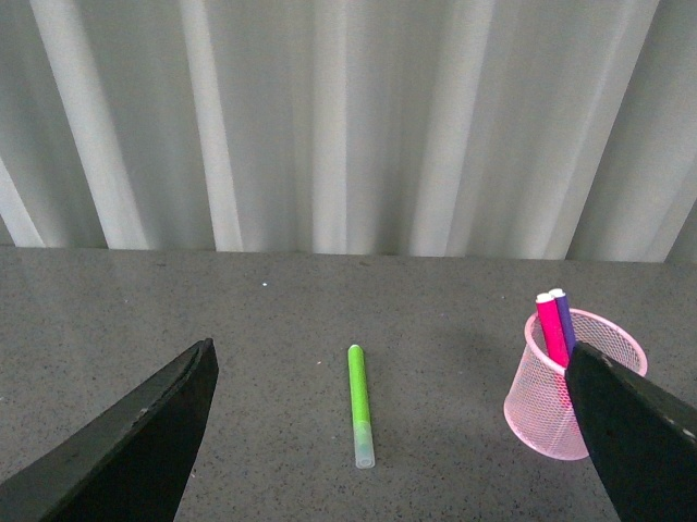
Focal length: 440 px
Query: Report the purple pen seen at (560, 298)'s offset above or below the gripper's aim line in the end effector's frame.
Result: 5.0 in down
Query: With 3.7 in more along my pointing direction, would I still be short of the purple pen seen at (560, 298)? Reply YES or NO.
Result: YES
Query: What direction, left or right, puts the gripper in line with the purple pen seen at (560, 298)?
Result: right
